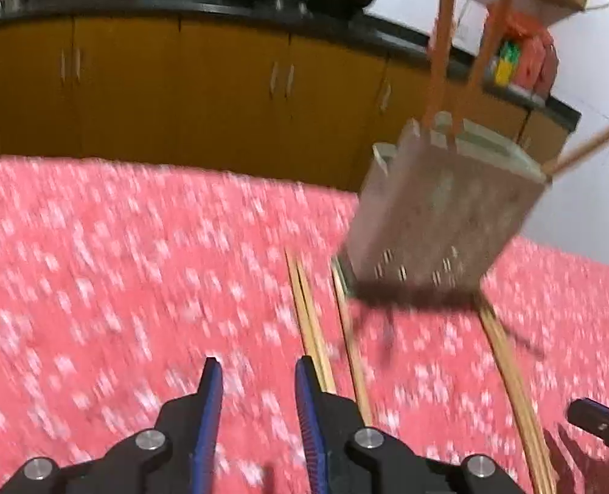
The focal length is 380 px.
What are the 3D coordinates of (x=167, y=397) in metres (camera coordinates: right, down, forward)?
(-0.076, 0.084, 0.187)

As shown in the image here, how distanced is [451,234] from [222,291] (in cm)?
17.4

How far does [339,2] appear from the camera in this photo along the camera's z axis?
130.0cm

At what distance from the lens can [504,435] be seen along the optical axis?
22.4cm

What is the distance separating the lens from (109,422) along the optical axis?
0.163m

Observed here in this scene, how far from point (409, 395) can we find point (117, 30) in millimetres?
1336

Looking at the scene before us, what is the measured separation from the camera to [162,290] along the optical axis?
0.248 meters

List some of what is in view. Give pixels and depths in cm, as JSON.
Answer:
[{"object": "dark counter", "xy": [200, 3], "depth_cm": 107.8}, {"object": "perforated metal utensil holder", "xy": [436, 210], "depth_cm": 24.6}, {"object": "red flowered tablecloth", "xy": [48, 307], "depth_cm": 20.4}]

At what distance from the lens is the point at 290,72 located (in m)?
1.252

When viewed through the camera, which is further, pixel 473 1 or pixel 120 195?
pixel 473 1

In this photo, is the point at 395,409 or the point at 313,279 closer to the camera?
the point at 395,409

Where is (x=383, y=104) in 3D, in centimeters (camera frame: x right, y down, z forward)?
(32.4, -56.9, 139.4)

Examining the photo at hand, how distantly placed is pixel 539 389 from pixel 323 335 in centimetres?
21.2

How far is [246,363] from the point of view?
0.728ft

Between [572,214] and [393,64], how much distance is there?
123.7 cm

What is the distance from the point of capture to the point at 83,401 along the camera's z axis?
0.166 metres

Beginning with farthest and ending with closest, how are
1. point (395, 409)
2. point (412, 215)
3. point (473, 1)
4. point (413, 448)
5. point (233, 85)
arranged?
point (473, 1)
point (233, 85)
point (412, 215)
point (395, 409)
point (413, 448)

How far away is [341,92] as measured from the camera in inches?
52.50
